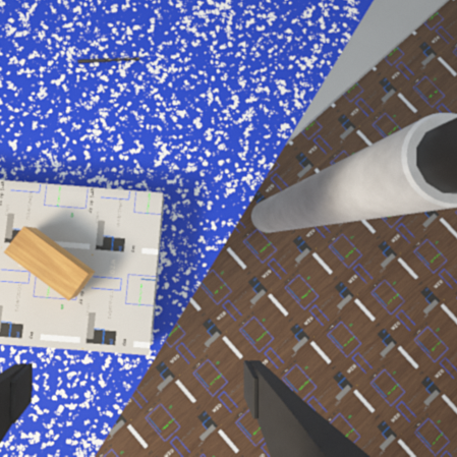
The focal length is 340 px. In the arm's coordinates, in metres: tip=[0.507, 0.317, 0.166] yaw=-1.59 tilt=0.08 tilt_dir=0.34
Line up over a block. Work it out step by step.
Block: at (49, 262)
Going straight down, the gripper lands at: (158, 313)
Gap right in the image: about -0.082 m
Gap up in the image: about 0.049 m
Image right, in the arm's axes = (cos(yaw), sin(yaw)) = (cos(-1.59), sin(-1.59)) = (-0.019, -1.000)
Image up, in the arm's axes = (-sin(yaw), cos(yaw)) = (1.000, -0.019)
Move = gap right * image right + gap up * image up = -0.082 * (-0.019, -1.000) + 0.049 * (1.000, -0.019) = (0.051, 0.081) m
Goal = tip + move = (0.507, 0.317) + (0.051, 0.081) = (0.558, 0.398) m
Length of the move = sqrt(0.051^2 + 0.081^2) = 0.096 m
Lined up already (within 0.02 m)? 0.096 >= 0.02, so no
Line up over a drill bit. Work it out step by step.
Drill bit: at (106, 60)
Going straight down, the gripper lands at: (158, 313)
Gap right in the image: about -0.053 m
Gap up in the image: about 0.243 m
Image right, in the arm's axes = (cos(yaw), sin(yaw)) = (cos(-1.59), sin(-1.59)) = (-0.019, -1.000)
Image up, in the arm's axes = (-sin(yaw), cos(yaw)) = (1.000, -0.019)
Move = gap right * image right + gap up * image up = -0.053 * (-0.019, -1.000) + 0.243 * (1.000, -0.019) = (0.244, 0.048) m
Goal = tip + move = (0.507, 0.317) + (0.244, 0.048) = (0.751, 0.365) m
Length of the move = sqrt(0.244^2 + 0.048^2) = 0.249 m
Lined up already (within 0.02 m)? 0.249 >= 0.02, so no
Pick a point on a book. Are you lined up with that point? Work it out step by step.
Book: at (11, 297)
Going straight down, the gripper lands at: (158, 313)
Gap right in the image: about -0.120 m
Gap up in the image: about 0.019 m
Image right, in the arm's axes = (cos(yaw), sin(yaw)) = (cos(-1.59), sin(-1.59)) = (-0.019, -1.000)
Image up, in the arm's axes = (-sin(yaw), cos(yaw)) = (1.000, -0.019)
Move = gap right * image right + gap up * image up = -0.120 * (-0.019, -1.000) + 0.019 * (1.000, -0.019) = (0.021, 0.120) m
Goal = tip + move = (0.507, 0.317) + (0.021, 0.120) = (0.528, 0.437) m
Length of the move = sqrt(0.021^2 + 0.120^2) = 0.122 m
Lined up (within 0.02 m)? 0.122 >= 0.02, so no
